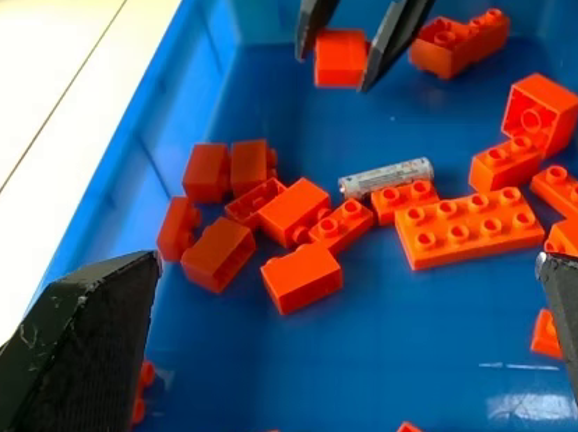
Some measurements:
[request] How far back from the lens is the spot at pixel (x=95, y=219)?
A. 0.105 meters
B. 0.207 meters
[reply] B. 0.207 meters
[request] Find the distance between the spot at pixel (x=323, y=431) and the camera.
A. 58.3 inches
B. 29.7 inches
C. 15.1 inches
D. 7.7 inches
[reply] D. 7.7 inches
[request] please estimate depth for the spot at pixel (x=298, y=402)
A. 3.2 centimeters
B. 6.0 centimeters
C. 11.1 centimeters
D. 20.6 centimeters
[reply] D. 20.6 centimeters
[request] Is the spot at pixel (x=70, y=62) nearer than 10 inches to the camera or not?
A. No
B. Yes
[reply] A. No
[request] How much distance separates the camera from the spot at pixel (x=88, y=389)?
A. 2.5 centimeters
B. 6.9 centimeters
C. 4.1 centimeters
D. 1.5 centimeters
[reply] B. 6.9 centimeters
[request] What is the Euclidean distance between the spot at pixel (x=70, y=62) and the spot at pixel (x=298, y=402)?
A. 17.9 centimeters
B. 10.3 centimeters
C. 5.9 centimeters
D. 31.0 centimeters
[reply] D. 31.0 centimeters
